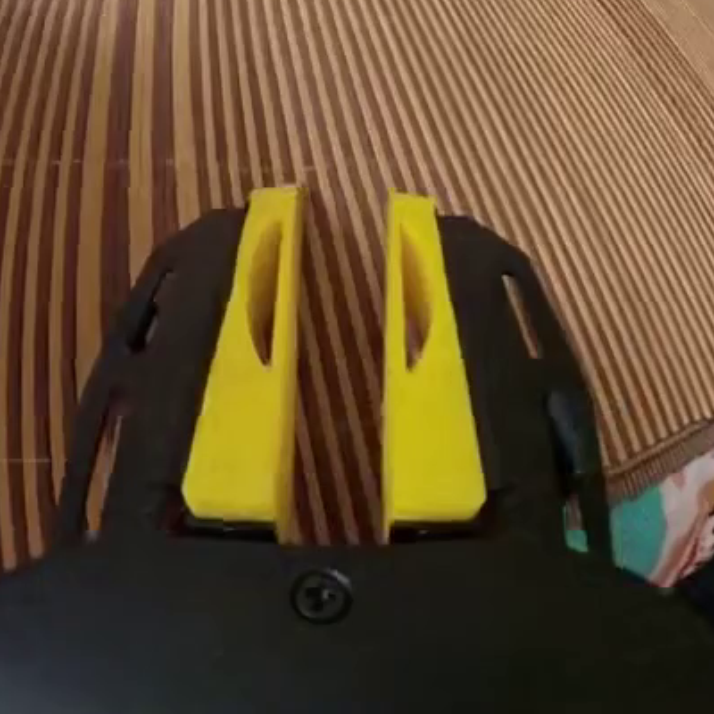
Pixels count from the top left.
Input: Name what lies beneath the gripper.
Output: A brown and tan striped surface.
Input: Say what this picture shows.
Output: A black gripper with two yellow fingers is held open over a striped brown and tan surface.
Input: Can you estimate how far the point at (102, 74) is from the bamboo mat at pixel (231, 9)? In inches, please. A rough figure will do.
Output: 3 in
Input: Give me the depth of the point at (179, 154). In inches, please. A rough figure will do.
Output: 7 in
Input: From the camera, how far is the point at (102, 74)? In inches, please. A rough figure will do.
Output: 7 in
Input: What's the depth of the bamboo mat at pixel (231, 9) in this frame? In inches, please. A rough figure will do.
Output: 8 in
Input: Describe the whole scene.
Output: A black gripper with yellow fingers reaches over a surface covered in brown and tan stripes, with nothing between its fingers. At the lower right, past the edge of the striped surface, there is some patterned material in green, pink and white, with something dark beside it.
